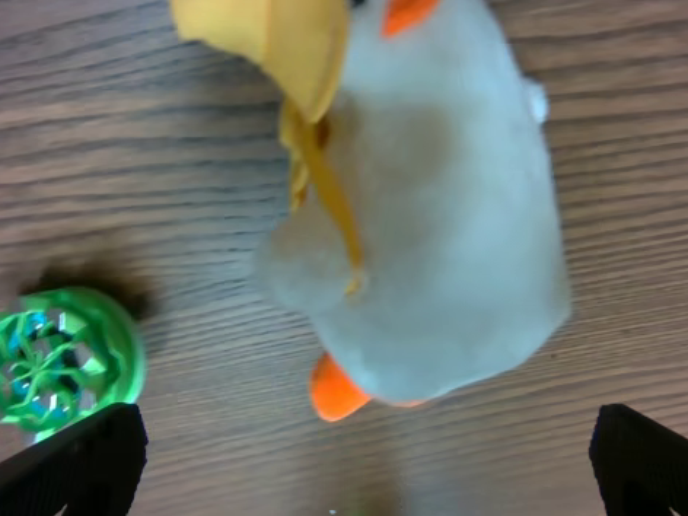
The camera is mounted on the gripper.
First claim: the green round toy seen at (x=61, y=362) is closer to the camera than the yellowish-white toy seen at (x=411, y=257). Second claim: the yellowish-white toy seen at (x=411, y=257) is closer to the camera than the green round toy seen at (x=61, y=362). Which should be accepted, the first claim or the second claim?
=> the second claim
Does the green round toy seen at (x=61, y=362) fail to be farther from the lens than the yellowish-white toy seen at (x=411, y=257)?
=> no
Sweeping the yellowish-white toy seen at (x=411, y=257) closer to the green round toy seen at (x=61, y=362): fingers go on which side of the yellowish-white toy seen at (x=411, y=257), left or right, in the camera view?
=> right
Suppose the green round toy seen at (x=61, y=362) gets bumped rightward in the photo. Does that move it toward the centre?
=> yes
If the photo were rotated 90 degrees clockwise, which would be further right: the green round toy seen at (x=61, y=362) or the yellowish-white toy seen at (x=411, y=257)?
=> the yellowish-white toy
